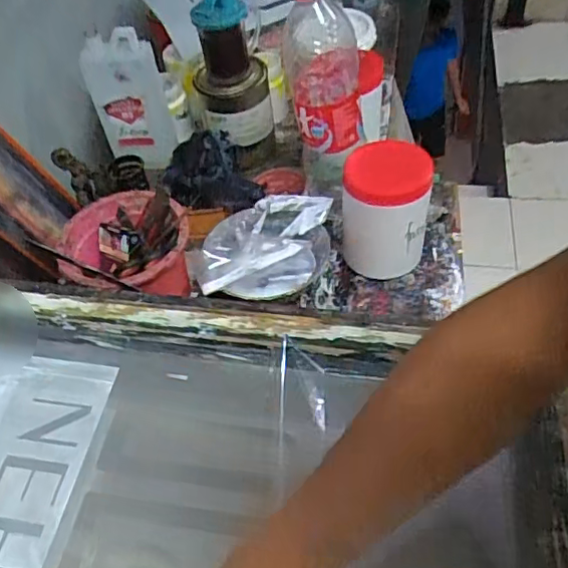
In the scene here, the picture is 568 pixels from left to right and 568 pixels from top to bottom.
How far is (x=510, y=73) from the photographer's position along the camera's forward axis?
228.4cm

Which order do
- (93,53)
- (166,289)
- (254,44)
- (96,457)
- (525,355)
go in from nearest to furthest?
(525,355), (96,457), (166,289), (93,53), (254,44)

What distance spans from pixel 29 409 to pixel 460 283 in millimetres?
516

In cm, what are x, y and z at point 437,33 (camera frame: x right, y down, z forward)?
(62.9, -103.1, 249.5)

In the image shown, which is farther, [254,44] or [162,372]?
[254,44]

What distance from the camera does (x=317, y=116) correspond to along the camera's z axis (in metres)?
0.687

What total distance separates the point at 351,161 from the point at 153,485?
1.343 ft

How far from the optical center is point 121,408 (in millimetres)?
492

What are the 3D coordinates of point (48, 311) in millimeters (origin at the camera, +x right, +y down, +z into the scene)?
(-208, 24, 513)

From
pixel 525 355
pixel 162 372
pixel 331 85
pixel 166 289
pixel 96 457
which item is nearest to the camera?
pixel 525 355

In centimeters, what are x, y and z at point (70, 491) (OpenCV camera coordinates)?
(-16.6, 16.2, 45.0)

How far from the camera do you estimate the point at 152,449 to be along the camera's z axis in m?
0.470

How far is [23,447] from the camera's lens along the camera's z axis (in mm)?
473

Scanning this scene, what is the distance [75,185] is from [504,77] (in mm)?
1996

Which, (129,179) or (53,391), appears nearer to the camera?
(53,391)

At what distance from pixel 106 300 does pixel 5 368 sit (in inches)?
4.35

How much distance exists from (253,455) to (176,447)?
0.064m

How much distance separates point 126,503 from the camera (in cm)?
43.7

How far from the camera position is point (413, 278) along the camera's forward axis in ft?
2.465

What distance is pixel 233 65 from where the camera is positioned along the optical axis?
87.7 cm

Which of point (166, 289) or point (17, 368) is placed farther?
point (166, 289)

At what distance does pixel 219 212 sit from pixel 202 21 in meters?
0.244

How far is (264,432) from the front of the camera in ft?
1.520
